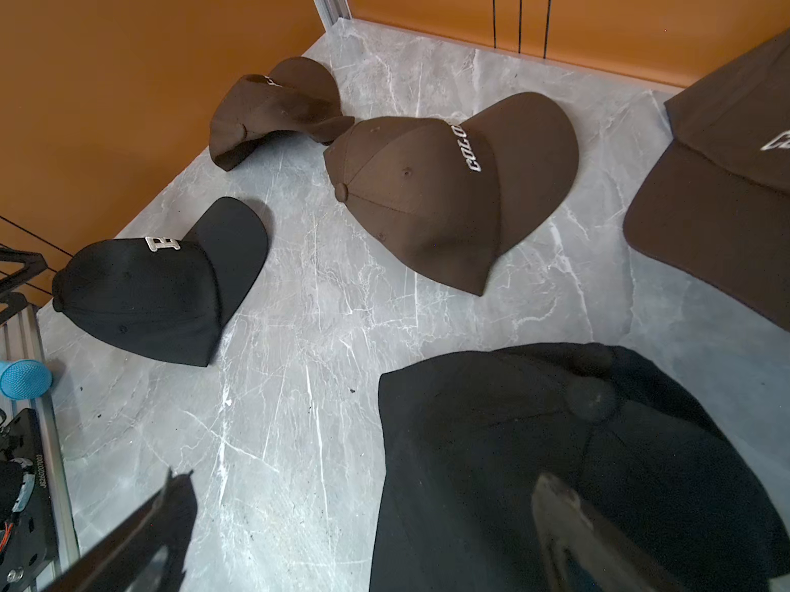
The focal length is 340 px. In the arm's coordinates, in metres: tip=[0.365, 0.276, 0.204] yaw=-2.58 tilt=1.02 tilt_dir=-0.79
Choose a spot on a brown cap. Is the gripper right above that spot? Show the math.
Brown cap: at (450, 191)
Going straight down, the gripper lands at: (449, 504)
Error right in the image ≈ 0.033 m
Error up in the image ≈ 0.208 m
Image right, in the arm's axes = (cos(yaw), sin(yaw)) = (cos(-2.58), sin(-2.58)) = (-0.846, -0.533)
Image up, in the arm's axes = (-sin(yaw), cos(yaw)) = (0.533, -0.846)
Move = error right * image right + error up * image up = 0.033 * (-0.846, -0.533) + 0.208 * (0.533, -0.846) = (0.083, -0.194) m
New position = tip + move = (0.365, 0.276) + (0.083, -0.194) = (0.448, 0.082) m
Distance to move = sqrt(0.083^2 + (-0.194)^2) = 0.211 m
Lined up (within 0.02 m)? 0.211 >= 0.02, so no
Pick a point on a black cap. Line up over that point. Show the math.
Black cap: at (151, 293)
Going straight down, the gripper lands at: (449, 504)
Error right in the image ≈ -0.312 m
Error up in the image ≈ 0.195 m
Image right, in the arm's axes = (cos(yaw), sin(yaw)) = (cos(-2.58), sin(-2.58)) = (-0.846, -0.533)
Image up, in the arm's axes = (-sin(yaw), cos(yaw)) = (0.533, -0.846)
Move = error right * image right + error up * image up = -0.312 * (-0.846, -0.533) + 0.195 * (0.533, -0.846) = (0.368, 0.001) m
New position = tip + move = (0.365, 0.276) + (0.368, 0.001) = (0.733, 0.277) m
Distance to move = sqrt(0.368^2 + 0.001^2) = 0.368 m
Already lined up (within 0.02 m)? 0.368 >= 0.02, so no
